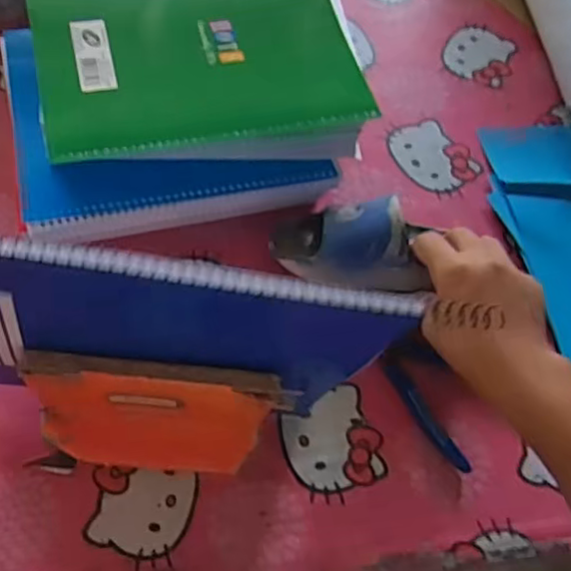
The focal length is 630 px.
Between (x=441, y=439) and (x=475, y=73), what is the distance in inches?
15.60

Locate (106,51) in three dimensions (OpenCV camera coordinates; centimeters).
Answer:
(-14.0, -18.3, 47.0)

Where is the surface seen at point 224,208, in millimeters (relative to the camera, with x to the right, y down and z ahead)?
(-53, -65, 521)

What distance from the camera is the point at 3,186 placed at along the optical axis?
522mm

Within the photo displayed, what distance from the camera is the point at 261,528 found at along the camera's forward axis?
0.45m

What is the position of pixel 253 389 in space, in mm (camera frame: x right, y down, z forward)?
(-21, 61, 375)

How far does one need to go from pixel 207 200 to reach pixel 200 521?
0.25m

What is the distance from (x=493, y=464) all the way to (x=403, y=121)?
1.081 ft

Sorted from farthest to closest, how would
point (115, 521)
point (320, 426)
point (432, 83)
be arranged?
point (432, 83) → point (320, 426) → point (115, 521)

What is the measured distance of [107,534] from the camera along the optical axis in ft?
1.40

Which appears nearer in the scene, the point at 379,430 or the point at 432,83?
the point at 379,430

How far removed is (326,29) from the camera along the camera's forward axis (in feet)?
1.74

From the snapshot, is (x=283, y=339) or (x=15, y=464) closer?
(x=15, y=464)

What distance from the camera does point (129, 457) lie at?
450 mm

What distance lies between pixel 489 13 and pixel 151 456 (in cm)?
60.1

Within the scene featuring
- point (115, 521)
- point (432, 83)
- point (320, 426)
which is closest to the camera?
point (115, 521)

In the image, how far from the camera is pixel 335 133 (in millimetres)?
486

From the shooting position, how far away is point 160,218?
506 mm

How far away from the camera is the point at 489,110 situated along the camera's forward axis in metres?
0.67

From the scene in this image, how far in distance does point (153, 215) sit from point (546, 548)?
37.8cm

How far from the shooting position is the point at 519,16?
2.393 ft

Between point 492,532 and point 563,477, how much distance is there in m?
0.12

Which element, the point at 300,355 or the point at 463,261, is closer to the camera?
the point at 463,261
